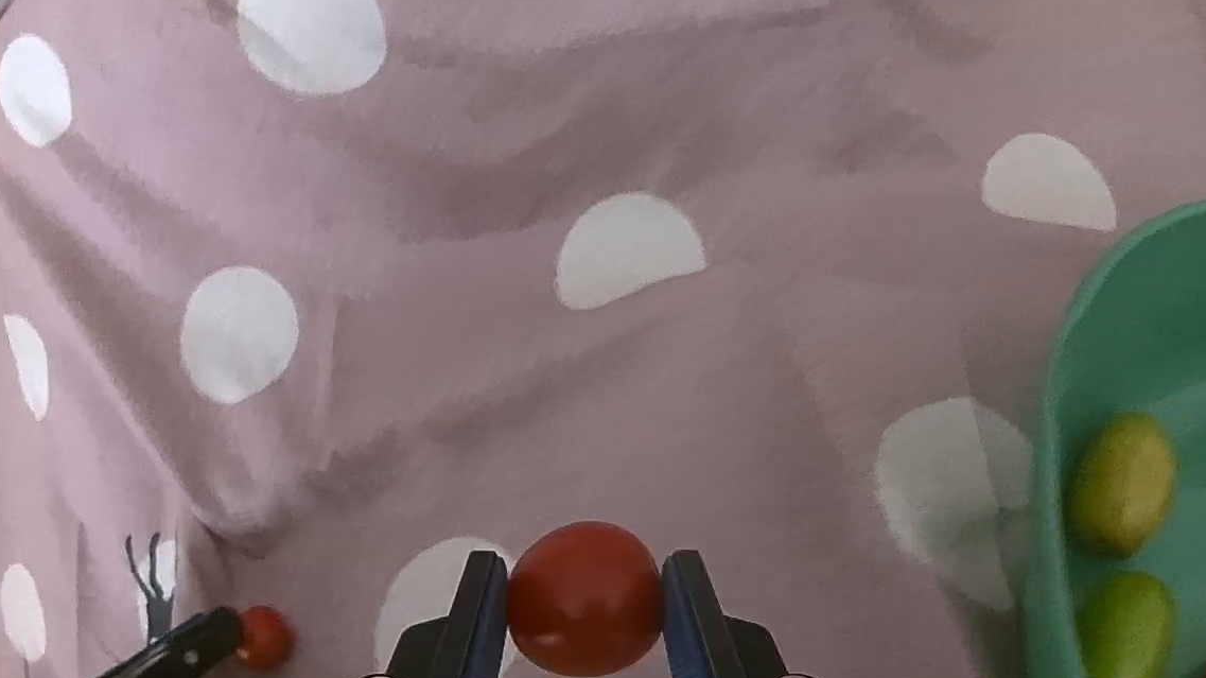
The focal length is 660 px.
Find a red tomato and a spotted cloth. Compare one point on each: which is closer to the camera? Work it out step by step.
Red tomato: pixel (584, 600), depth: about 11.2 cm
Spotted cloth: pixel (649, 111), depth: about 26.0 cm
Comparison: 11.2 < 26.0
Answer: red tomato
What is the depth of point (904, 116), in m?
0.254
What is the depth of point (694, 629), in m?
0.096
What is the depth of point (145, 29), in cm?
22.1
